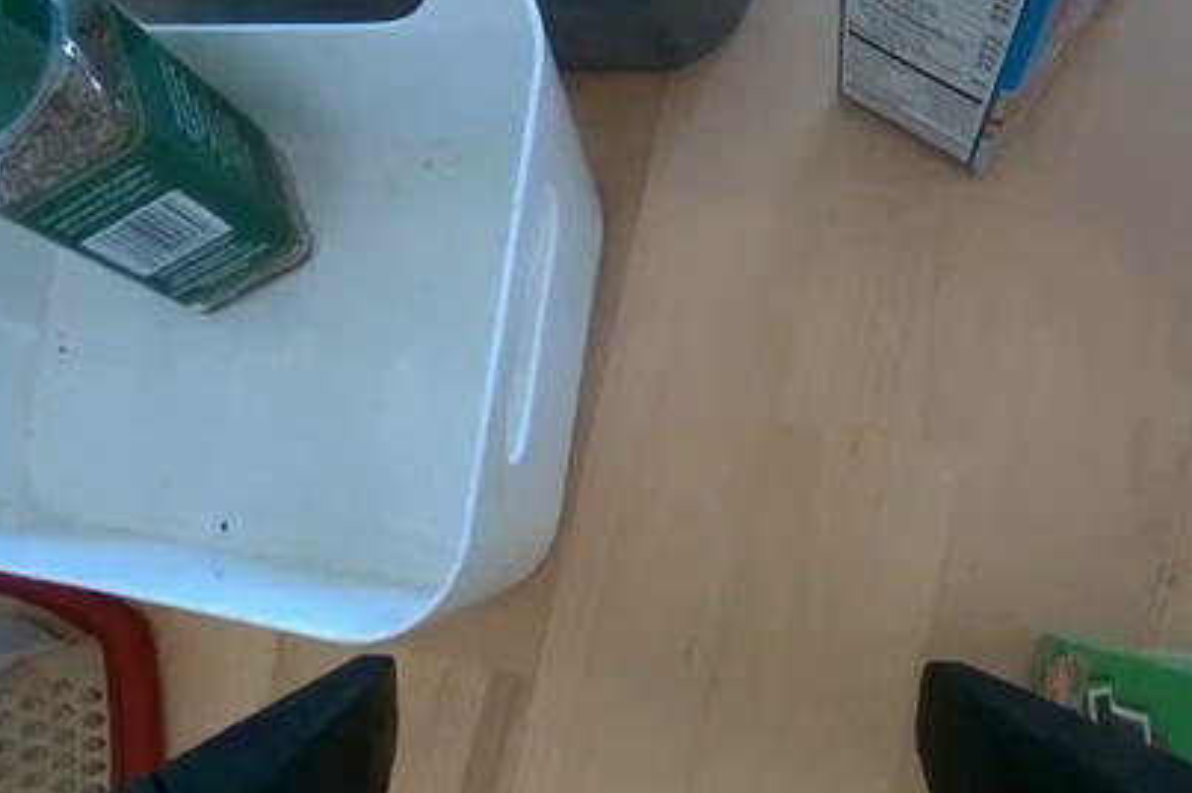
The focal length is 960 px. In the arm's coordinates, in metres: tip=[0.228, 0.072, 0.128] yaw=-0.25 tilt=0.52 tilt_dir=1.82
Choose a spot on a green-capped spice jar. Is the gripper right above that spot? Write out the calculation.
Green-capped spice jar: at (57, 125)
Spot straight below the gripper: (753, 661)
Gap right in the picture ≈ -0.132 m
Gap up in the picture ≈ 0.113 m
Picture right, in the arm's axes = (cos(yaw), sin(yaw)) = (cos(-0.25), sin(-0.25)) = (0.969, -0.247)
Picture up, in the arm's axes = (-sin(yaw), cos(yaw)) = (0.247, 0.969)
Move = gap right × picture right + gap up × picture up = -0.132 × (0.969, -0.247) + 0.113 × (0.247, 0.969) = (-0.100, 0.142) m
Goal = tip + move = (0.228, 0.072) + (-0.100, 0.142) = (0.128, 0.214) m
Length of the move = √((-0.100)² + 0.142²) = 0.174 m
Lined up (within 0.02 m)? 0.174 ≥ 0.02, so no
